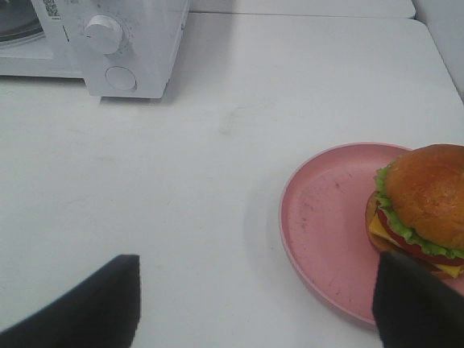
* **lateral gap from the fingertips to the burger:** right by 14.2cm
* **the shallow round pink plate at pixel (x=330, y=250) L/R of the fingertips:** right
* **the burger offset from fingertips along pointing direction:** 17.4cm
